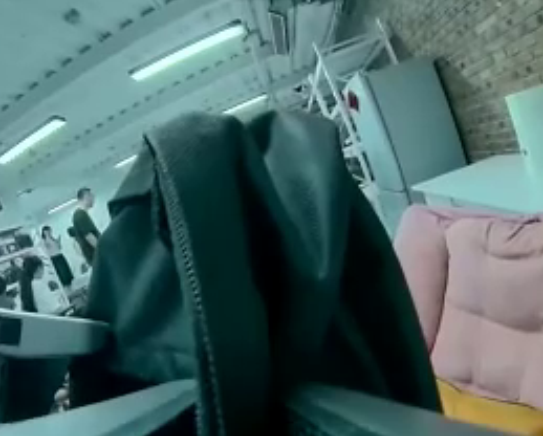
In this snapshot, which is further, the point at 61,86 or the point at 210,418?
the point at 61,86

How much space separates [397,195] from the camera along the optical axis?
226.7 centimetres

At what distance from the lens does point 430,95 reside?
2019 mm

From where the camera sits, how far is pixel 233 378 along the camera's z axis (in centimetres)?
8.9

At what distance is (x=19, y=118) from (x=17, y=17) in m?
1.353

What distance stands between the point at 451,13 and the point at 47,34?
118.81 inches

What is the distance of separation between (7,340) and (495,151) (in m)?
2.322

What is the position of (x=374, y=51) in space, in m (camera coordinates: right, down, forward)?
(0.994, -1.568, 2.782)

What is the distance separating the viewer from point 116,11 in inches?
89.95

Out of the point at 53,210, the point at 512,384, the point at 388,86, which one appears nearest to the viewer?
the point at 512,384

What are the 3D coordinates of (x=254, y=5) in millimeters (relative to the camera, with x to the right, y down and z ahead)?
(-136, -2289, 3049)

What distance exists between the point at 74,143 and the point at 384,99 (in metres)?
4.000

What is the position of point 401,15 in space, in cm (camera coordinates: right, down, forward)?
(103.4, -155.6, 217.1)

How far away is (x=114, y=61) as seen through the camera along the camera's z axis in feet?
8.821

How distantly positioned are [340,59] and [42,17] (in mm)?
2567

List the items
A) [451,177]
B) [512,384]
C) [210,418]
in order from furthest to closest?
1. [451,177]
2. [512,384]
3. [210,418]

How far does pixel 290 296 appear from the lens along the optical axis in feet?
0.355

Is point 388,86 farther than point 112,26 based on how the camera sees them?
No

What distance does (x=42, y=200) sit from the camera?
3.839 metres

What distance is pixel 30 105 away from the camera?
8.756 ft

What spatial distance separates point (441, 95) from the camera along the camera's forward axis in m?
2.018

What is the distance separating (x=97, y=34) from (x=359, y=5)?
2531 mm

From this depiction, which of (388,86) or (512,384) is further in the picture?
(388,86)
